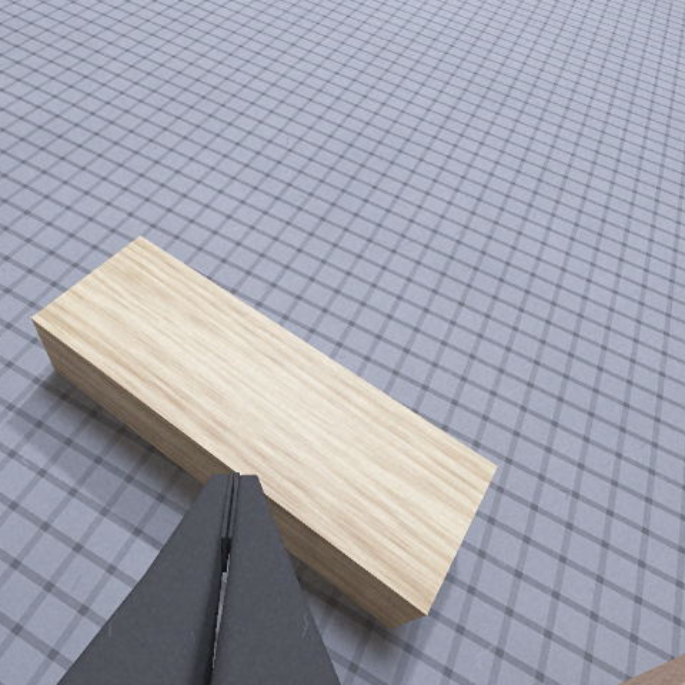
| fingertip line-up move for the block @ (273, 423) | Right: 1.0 cm and up: 0.3 cm |
| pixel (323, 394) horizontal side vs hand | Right |
| gripper move to pixel (164, 393) (L/R, U/D, F/B) | Left: 2.4 cm, up: 1.1 cm and forward: 3.4 cm |
| fingertip advance needed to reach pixel (323, 394) | 3.9 cm |
| jaw tips to the block @ (273, 423) forward along the gripper's axis | 2.9 cm |
| pixel (323, 394) above/below tool axis (wrist cam) | Up: 0.8 cm |
